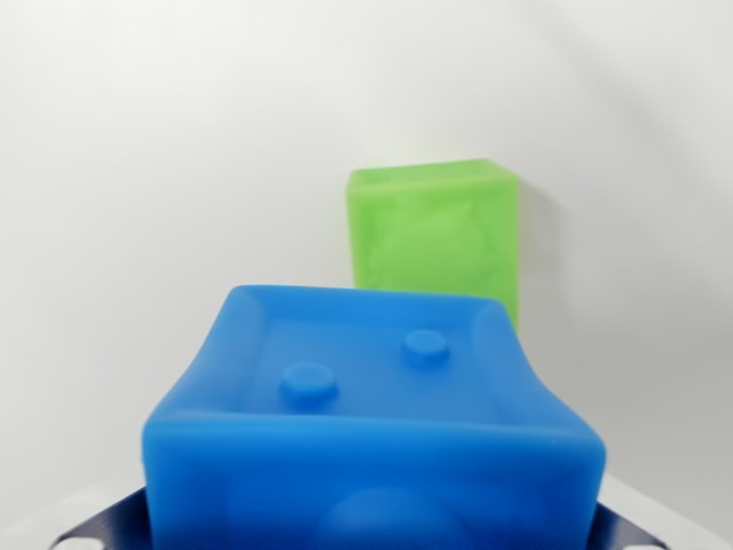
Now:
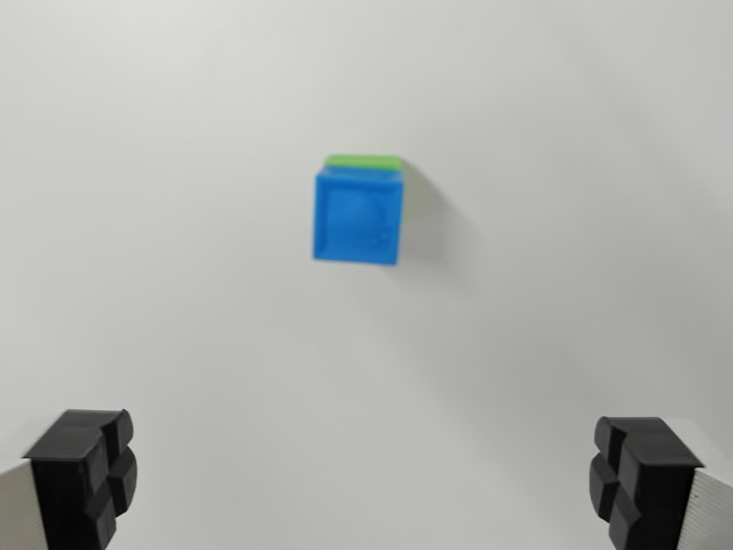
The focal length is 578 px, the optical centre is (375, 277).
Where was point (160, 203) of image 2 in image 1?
[41, 292]
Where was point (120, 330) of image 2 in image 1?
[7, 518]
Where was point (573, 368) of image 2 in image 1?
out of view
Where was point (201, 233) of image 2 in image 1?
[124, 339]
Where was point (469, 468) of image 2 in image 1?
out of view
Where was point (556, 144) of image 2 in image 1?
out of view
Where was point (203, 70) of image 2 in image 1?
[86, 27]
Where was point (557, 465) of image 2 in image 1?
out of view
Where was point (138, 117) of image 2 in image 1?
out of view
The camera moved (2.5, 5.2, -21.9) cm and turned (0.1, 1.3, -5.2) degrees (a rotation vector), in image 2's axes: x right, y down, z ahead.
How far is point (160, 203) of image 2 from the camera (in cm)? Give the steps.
Same point in image 1: (41, 292)
Lens distortion: small
Corrected for the turn = (41, 292) rotated by (-0.1, -1.3, 5.2) degrees = (23, 262)
Disparity in x = 23 - 160 = -137 px
Pixels from centre = 23 - 375 = -352 px
Depth = (focal length × move right - pixels from centre × move ahead) / disparity = (578 × 2.5 - (-352) × (-21.9)) / (-137) = (1445 - 7708.8) / (-137) = -6263.8 / (-137) = 45.7 cm
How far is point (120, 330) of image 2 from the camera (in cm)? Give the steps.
Same point in image 1: (7, 518)
Lens distortion: small
Corrected for the turn = (7, 518) rotated by (-0.1, -1.3, 5.2) degrees = (-33, 487)
Disparity in y = 487 - 330 = 157 px
Pixels from centre = 487 - 277 = 210 px
Depth = (focal length × move down - pixels from centre × move ahead) / disparity = (578 × 5.2 - 210 × (-21.9)) / 157 = (3005.6 - (-4599)) / 157 = 7604.6 / 157 = 48.4 cm
